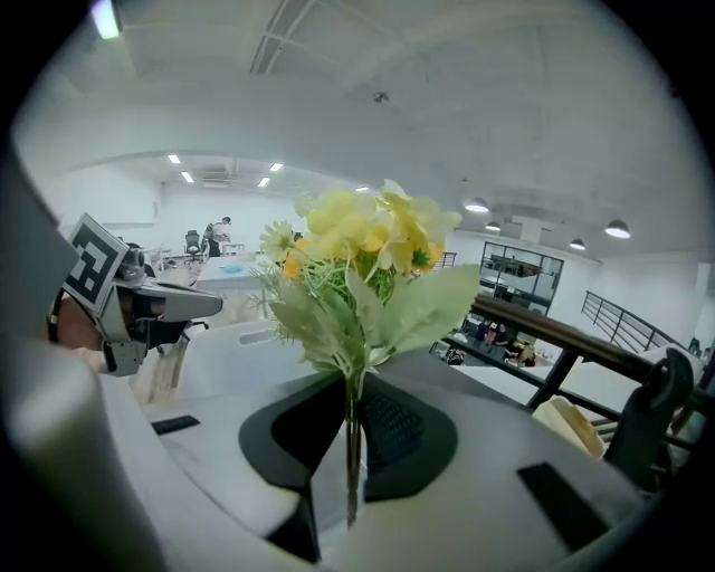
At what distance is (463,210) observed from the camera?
425.6cm

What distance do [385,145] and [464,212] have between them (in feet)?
11.411

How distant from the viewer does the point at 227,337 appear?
0.885ft

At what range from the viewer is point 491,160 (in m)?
2.231

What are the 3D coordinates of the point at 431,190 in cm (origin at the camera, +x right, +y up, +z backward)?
(173.3, 217.2, -337.0)

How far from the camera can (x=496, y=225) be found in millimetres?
4011

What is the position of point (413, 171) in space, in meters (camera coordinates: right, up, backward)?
(1.138, 2.240, -2.850)

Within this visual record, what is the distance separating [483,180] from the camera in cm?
287.7

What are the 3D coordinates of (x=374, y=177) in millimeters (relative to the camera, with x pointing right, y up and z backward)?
(334, 1920, -2678)

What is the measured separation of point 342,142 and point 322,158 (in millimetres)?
379

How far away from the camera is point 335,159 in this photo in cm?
218.1

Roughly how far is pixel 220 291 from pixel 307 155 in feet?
6.793

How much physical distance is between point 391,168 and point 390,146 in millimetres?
388

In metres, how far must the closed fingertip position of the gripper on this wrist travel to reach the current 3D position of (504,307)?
0.661

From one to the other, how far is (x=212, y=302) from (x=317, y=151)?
2.663 m

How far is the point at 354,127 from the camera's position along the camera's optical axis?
191.5 centimetres

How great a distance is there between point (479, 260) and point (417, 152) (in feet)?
13.554

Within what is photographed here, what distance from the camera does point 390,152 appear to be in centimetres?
240.4

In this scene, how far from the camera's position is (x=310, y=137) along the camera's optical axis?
70.94 inches
